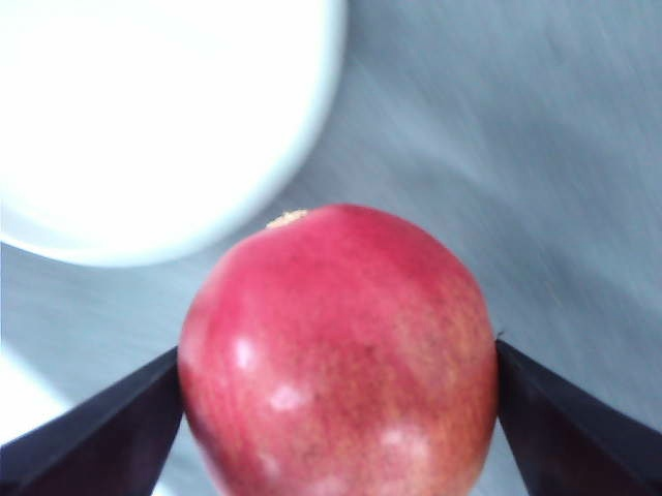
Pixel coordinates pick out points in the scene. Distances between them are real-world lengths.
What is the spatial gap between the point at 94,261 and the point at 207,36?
10.8 cm

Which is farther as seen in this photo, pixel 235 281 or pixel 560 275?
pixel 560 275

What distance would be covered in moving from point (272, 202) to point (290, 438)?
136 millimetres

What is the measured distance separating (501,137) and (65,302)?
8.17 inches

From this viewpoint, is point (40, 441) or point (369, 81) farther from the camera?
point (369, 81)

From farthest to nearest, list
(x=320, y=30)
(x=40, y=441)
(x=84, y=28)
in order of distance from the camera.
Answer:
(x=84, y=28) → (x=320, y=30) → (x=40, y=441)

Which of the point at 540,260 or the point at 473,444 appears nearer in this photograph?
the point at 473,444

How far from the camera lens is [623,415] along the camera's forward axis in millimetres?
86

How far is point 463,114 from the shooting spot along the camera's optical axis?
0.197 meters

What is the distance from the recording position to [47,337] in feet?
0.715

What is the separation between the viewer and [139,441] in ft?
0.316

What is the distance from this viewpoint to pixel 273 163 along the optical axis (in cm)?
19.4

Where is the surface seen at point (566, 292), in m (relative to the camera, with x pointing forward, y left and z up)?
(0.192, -0.093, -0.019)

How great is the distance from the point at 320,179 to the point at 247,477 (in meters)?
0.138

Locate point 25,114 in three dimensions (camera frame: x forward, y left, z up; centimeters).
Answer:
(21.3, 14.3, 6.0)

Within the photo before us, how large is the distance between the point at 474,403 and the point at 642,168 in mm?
148

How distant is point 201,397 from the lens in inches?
3.71

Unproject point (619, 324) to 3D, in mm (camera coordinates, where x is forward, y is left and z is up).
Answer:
(190, -113, -32)

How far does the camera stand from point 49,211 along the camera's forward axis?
0.207 metres

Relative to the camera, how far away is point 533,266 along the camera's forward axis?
19.4cm

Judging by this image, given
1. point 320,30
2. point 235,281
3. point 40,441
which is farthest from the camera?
point 320,30

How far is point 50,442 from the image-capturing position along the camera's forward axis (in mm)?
77

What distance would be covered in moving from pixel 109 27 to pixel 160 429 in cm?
18.5
